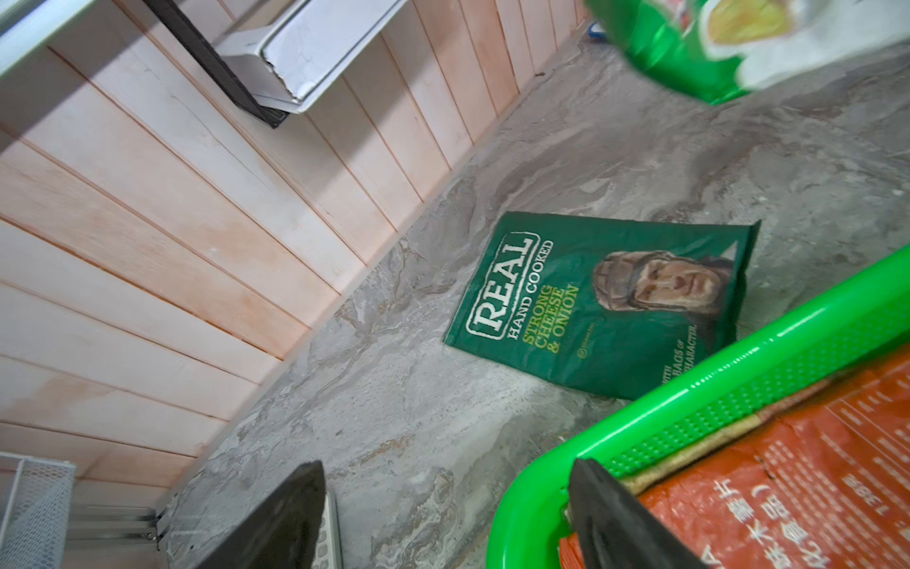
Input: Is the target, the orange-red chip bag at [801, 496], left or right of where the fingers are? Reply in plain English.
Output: That's right.
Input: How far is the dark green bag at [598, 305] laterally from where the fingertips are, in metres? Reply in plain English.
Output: It's 0.151 m right.
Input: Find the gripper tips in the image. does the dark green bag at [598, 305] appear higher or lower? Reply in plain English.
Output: In the image, the dark green bag at [598, 305] appears higher than the gripper tips.
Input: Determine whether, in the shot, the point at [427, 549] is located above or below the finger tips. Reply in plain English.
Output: In the shot, the point at [427, 549] is below the finger tips.
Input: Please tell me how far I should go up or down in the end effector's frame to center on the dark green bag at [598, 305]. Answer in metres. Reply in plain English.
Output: Move 0.067 m down.
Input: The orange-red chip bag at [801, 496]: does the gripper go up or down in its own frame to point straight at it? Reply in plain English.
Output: You'd move down.
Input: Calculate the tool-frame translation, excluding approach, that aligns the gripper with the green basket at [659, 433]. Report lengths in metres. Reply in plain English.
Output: It's 0.128 m right and 0.071 m down.
